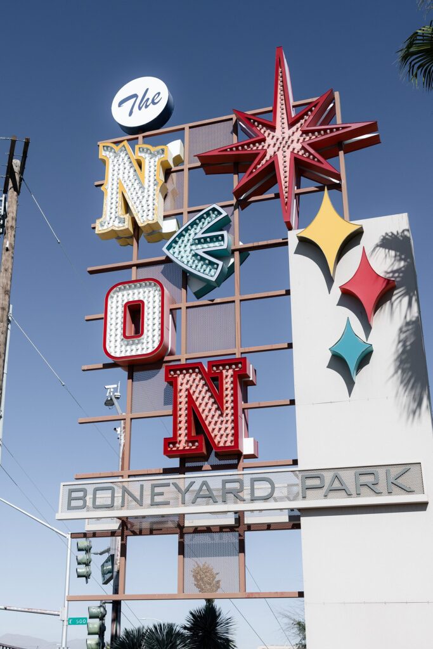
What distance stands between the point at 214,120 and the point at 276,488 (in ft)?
43.6

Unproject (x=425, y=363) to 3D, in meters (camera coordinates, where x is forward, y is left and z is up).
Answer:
(20.41, -5.43, -1.01)

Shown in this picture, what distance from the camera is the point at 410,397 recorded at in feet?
66.3

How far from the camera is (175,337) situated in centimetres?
2456

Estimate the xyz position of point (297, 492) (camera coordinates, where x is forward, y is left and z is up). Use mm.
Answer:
(19969, -2044, -4258)

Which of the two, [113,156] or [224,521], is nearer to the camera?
[224,521]

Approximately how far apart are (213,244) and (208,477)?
759cm

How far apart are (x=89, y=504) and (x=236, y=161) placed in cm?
1208

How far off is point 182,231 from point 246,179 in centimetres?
263

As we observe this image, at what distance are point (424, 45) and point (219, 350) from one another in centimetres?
1006

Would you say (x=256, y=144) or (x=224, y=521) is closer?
(x=224, y=521)

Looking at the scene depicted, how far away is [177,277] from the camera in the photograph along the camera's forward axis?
25.2 meters

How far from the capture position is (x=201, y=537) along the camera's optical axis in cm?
2120

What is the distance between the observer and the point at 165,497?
822 inches

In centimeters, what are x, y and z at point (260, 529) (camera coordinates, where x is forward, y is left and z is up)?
(2086, -118, -544)

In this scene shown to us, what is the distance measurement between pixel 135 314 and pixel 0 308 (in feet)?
21.1

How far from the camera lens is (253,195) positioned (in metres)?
25.7

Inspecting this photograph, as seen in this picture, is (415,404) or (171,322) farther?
(171,322)

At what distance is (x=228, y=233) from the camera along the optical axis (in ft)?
82.5

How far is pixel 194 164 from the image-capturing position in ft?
87.6

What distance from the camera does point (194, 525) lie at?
69.4 ft
